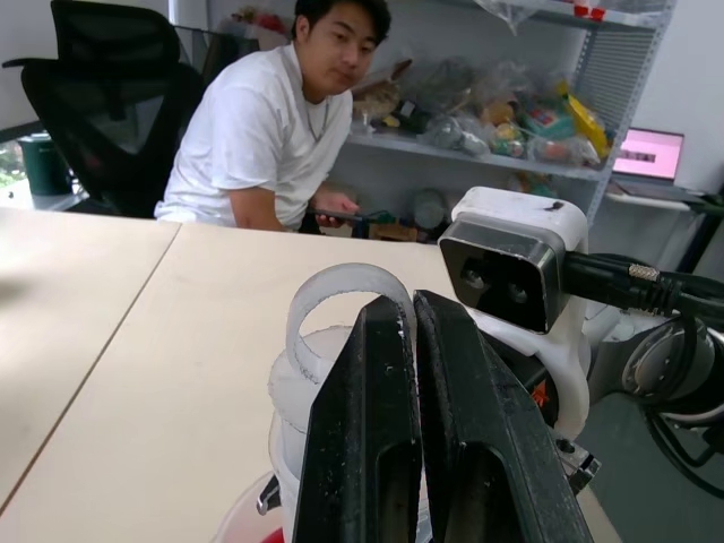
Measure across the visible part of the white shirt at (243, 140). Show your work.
Actual span ≈ 30.4 cm
Edge pixels: (193, 116), (323, 179)
Span in the image = √((323 - 193)² + (179 - 116)²) = 144 px
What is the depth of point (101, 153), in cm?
101.2
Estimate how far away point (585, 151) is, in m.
1.51
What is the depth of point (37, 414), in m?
0.31
